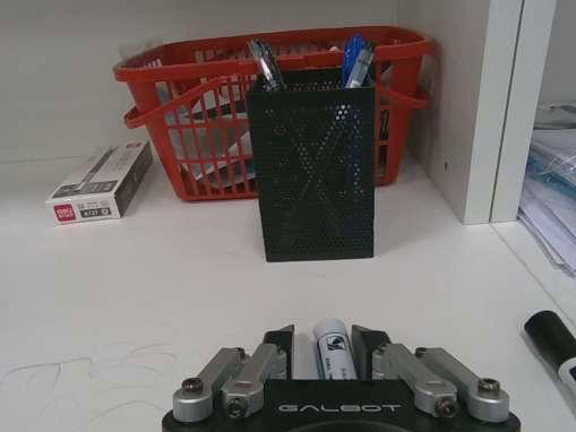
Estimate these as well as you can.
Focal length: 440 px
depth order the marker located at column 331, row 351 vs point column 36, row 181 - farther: point column 36, row 181
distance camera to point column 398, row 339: 22.2 cm
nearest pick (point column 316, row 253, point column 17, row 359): point column 17, row 359
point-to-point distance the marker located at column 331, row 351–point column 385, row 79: 22.1 cm
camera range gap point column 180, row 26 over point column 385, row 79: 14.0 cm
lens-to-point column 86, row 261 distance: 32.2 cm
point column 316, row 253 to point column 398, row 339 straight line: 8.8 cm
